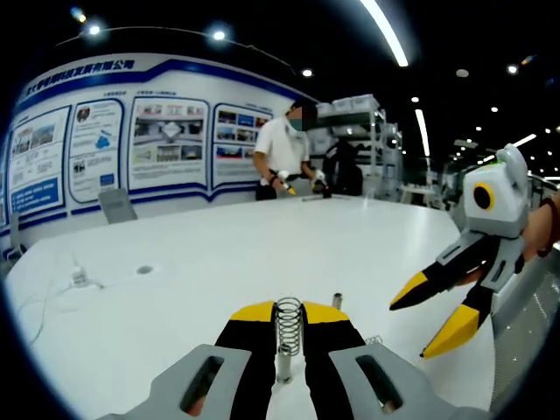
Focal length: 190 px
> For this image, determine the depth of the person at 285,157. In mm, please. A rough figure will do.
1456
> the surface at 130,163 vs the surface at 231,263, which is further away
surface at 130,163
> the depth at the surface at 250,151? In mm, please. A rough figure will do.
2415
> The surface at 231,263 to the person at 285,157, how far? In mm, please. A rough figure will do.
1219
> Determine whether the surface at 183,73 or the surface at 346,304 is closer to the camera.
surface at 346,304
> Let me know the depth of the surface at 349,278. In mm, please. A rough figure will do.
326
